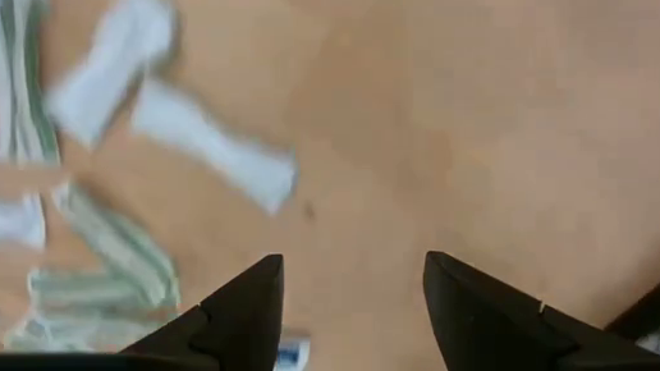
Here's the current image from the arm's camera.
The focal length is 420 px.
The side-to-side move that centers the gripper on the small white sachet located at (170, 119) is 8.2 centimetres left.
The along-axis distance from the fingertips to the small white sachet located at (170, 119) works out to 11.5 centimetres.
